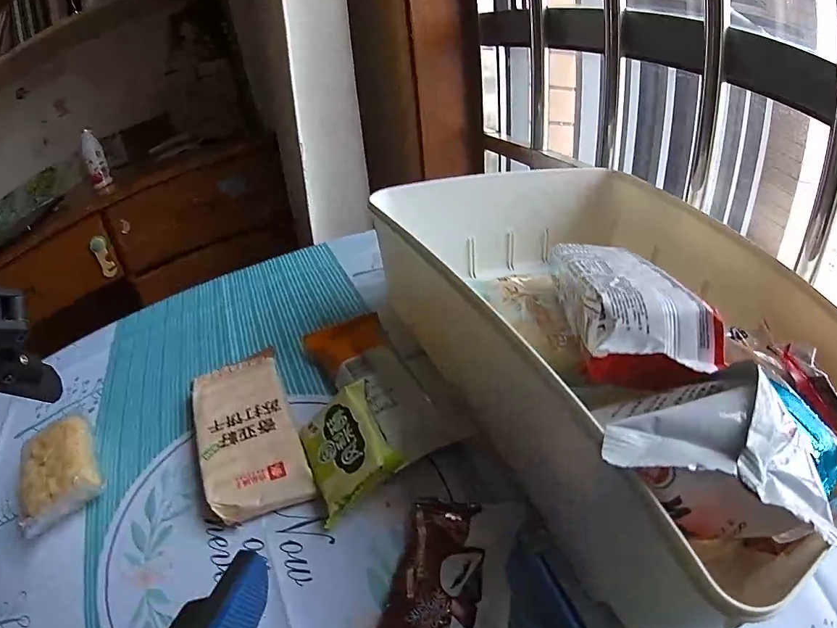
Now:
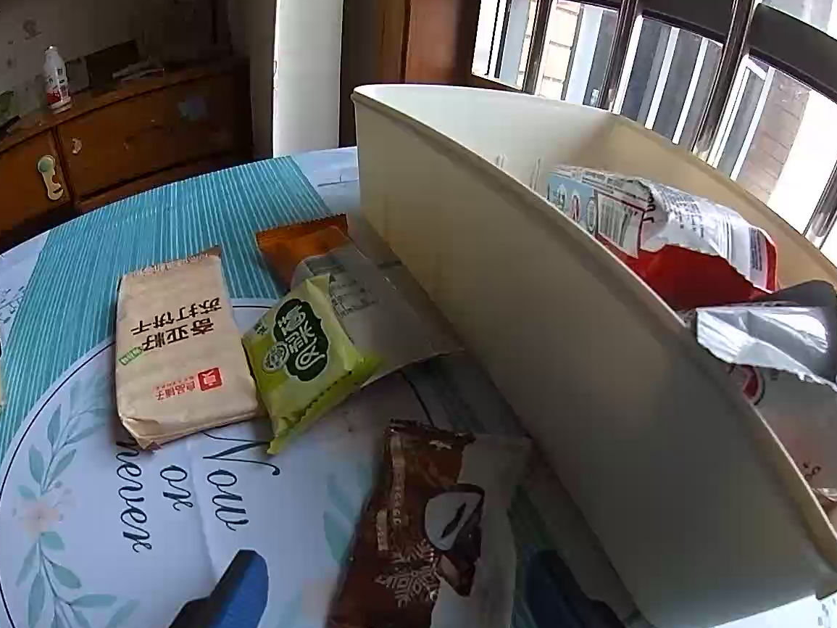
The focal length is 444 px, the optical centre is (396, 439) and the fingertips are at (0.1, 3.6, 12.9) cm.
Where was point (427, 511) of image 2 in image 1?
[442, 567]
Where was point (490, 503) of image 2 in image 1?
[489, 560]
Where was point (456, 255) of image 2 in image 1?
[460, 354]
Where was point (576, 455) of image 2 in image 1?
[558, 519]
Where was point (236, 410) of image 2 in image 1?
[299, 494]
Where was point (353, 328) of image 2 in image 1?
[385, 424]
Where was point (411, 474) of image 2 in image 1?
[431, 539]
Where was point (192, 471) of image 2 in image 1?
[267, 542]
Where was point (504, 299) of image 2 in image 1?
[497, 396]
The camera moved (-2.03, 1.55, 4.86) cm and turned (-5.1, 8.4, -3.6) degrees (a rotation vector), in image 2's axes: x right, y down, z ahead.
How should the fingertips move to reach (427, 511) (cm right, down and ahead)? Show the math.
Same point in image 1: (442, 567)
Lens distortion: small
Corrected for the turn = (442, 567) rotated by (5.1, -8.4, 3.6) degrees = (370, 525)
Shift in x = 370 - 427 = -57 px
Pixels from centre = 370 - 396 = -26 px
Depth = (focal length * move right - pixels from centre * move ahead) / shift = (444 * (-2.03) - (-26) * 4.86) / (-57) = (-901.32 - (-126.36)) / (-57) = -774.96 / (-57) = 13.6 cm
Right of the camera = (x - centre x) * depth / focal length = (427 - 396) * 13.6 / 444 = 0.9 cm
Down from the camera = (y - centre y) * depth / focal length = (511 - 439) * 13.6 / 444 = 2.2 cm
From the fingertips = (right, down, depth) - fingertips = (0.9, 2.2, 13.6) - (0.1, 3.6, 12.9) = (0.8, -1.4, 0.7) cm
Between the fingers? maybe
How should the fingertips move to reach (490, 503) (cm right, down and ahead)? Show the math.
Same point in image 1: (489, 560)
Lens distortion: small
Corrected for the turn = (489, 560) rotated by (5.1, -8.4, 3.6) degrees = (415, 520)
Shift in x = 415 - 490 = -75 px
Pixels from centre = 415 - 396 = 19 px
Depth = (focal length * move right - pixels from centre * move ahead) / shift = (444 * (-2.03) - 19 * 4.86) / (-75) = (-901.32 - 92.34) / (-75) = -993.66 / (-75) = 13.2 cm
Right of the camera = (x - centre x) * depth / focal length = (490 - 396) * 13.2 / 444 = 2.8 cm
Down from the camera = (y - centre y) * depth / focal length = (503 - 439) * 13.2 / 444 = 1.9 cm
From the fingertips = (right, down, depth) - fingertips = (2.8, 1.9, 13.2) - (0.1, 3.6, 12.9) = (2.7, -1.7, 0.3) cm
Between the fingers? maybe
